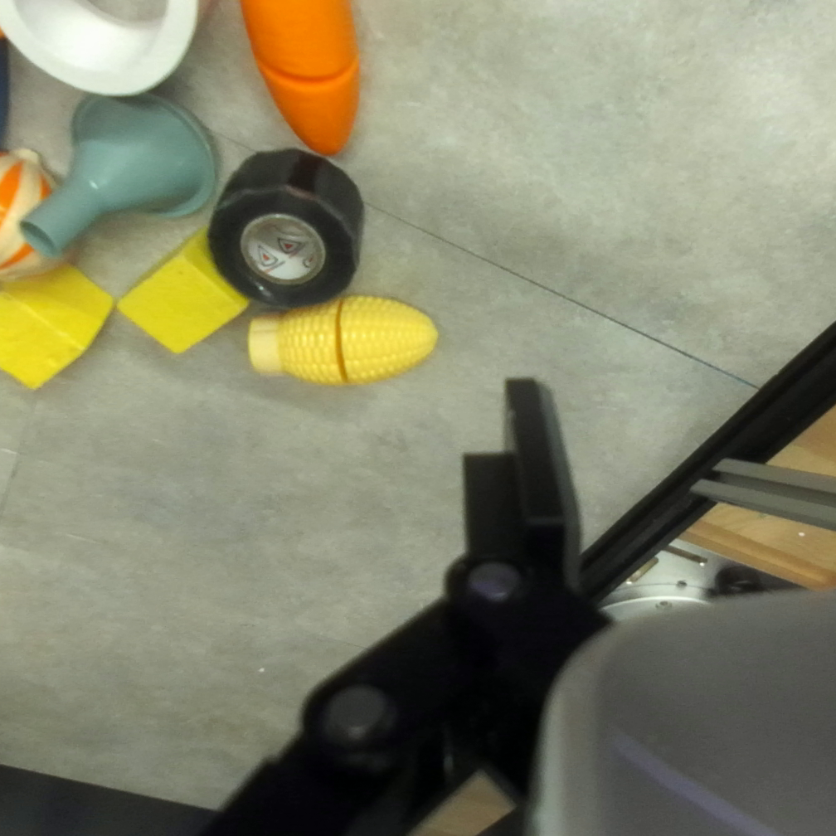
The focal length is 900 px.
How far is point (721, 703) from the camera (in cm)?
7.2
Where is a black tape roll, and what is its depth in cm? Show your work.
Location: (289, 209)
Edges: (216, 204), (358, 252)
Size in the image = √((358 - 216)² + (252 - 204)²) = 150 px
Real size ≈ 5.4 cm
Depth = focal length · real size / size in the image = 900 · 5.4 / 150 = 32.4 cm
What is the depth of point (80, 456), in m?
0.46
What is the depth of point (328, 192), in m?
0.33
